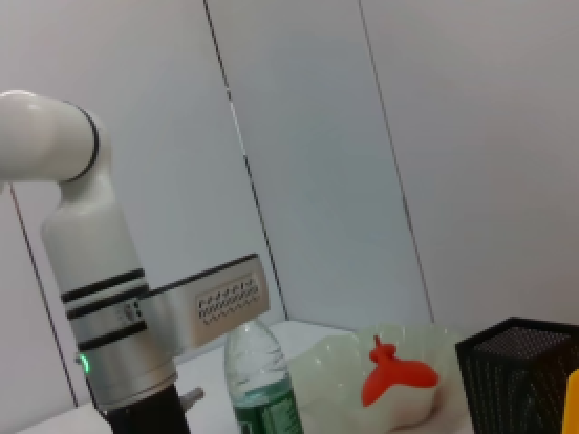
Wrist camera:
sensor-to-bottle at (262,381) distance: 50.4 cm
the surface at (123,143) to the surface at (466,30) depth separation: 36.7 cm
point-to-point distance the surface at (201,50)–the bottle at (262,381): 71.6 cm
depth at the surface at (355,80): 74.7 cm
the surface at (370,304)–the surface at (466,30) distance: 43.5 cm
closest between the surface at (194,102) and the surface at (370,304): the surface at (370,304)
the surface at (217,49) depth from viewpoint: 104.4 cm
